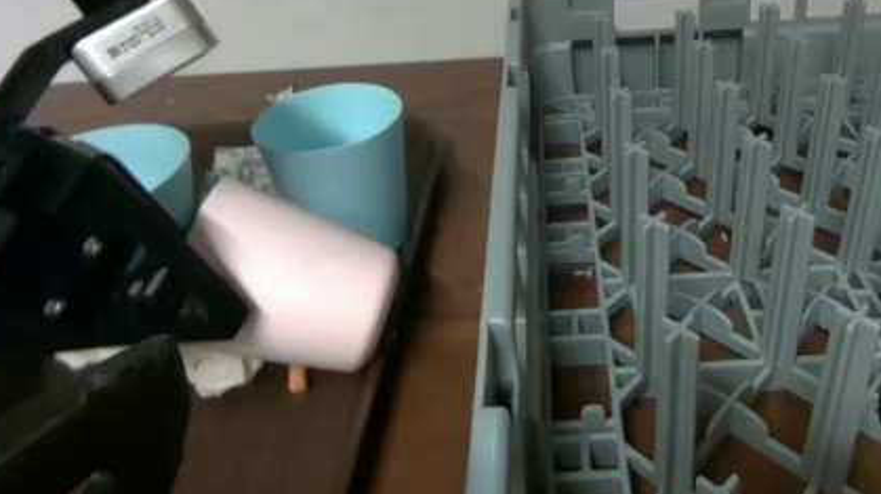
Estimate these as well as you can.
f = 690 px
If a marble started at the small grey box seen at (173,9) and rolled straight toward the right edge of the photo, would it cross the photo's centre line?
Yes.
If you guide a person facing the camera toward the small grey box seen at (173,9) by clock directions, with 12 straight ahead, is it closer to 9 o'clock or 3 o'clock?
3 o'clock.
